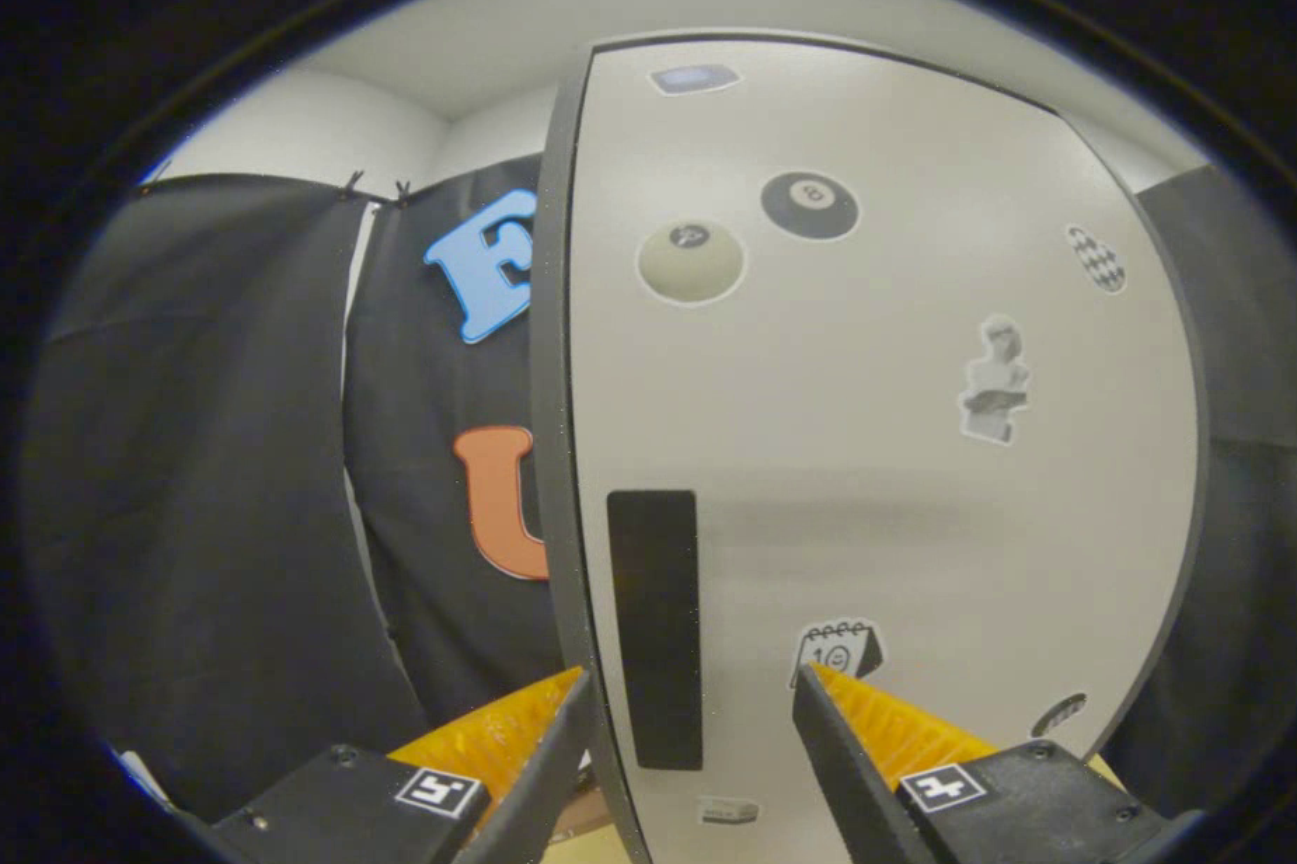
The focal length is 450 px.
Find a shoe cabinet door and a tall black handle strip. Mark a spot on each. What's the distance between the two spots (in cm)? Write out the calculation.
Shoe cabinet door: pixel (893, 519), depth ≈ 17.9 cm
Tall black handle strip: pixel (656, 627), depth ≈ 20.4 cm
Offset in the image plane ≈ 11.8 cm
Depth offset = 20.4 - 17.9 = 2.5 cm
Distance = √(offset in the image plane² + depth offset²) = √(11.8² + 2.5²) = 12.1 cm
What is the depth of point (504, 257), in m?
0.71
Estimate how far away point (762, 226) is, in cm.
16.4
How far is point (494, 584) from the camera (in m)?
0.77
